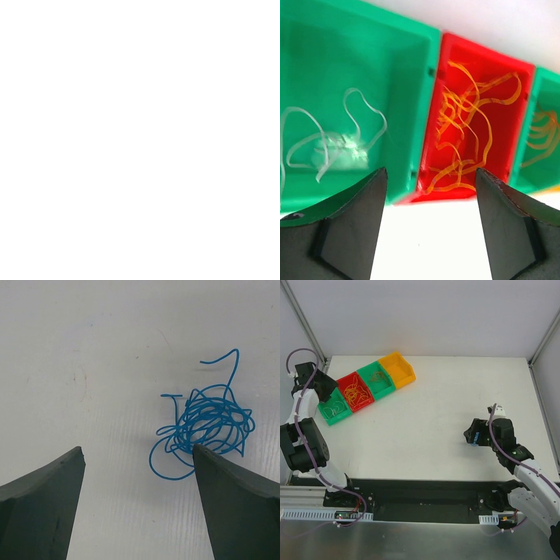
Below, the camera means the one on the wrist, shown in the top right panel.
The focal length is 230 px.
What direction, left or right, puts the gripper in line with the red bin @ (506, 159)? right
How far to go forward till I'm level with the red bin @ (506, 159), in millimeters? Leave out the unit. 74
